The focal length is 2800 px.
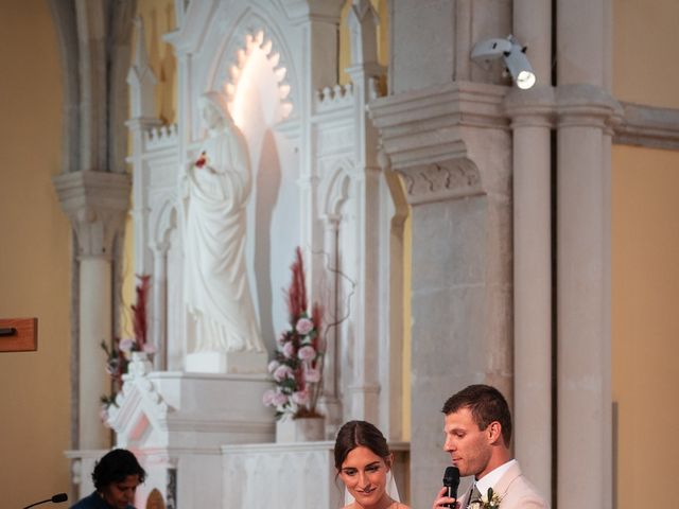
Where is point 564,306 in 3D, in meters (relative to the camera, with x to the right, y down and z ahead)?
(1.14, 0.27, 14.16)

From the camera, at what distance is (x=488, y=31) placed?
1433cm

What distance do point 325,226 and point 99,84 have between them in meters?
4.95

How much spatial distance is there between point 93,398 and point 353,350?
208 inches

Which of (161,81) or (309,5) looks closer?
(309,5)

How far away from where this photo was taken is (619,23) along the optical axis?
15071 mm

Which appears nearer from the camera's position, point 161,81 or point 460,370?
point 460,370

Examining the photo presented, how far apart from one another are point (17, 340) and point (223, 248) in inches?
346

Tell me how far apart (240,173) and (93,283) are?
4049 mm

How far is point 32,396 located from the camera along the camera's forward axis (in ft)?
74.2

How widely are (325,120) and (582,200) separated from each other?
461 centimetres

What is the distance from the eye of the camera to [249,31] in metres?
19.9

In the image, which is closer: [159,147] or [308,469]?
[308,469]

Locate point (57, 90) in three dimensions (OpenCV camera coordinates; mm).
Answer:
(-2335, -1359, 23195)

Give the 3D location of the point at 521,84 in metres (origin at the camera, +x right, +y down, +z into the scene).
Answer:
(0.90, -0.84, 13.80)

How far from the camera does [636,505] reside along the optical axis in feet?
48.5

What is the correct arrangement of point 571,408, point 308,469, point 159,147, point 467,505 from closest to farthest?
1. point 467,505
2. point 571,408
3. point 308,469
4. point 159,147

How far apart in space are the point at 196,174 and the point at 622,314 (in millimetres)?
5139

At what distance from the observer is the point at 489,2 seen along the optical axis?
567 inches

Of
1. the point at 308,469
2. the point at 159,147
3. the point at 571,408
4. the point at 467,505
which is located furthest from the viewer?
the point at 159,147

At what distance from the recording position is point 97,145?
75.3 feet

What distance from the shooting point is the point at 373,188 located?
58.3 feet

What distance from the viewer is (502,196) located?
14354 millimetres
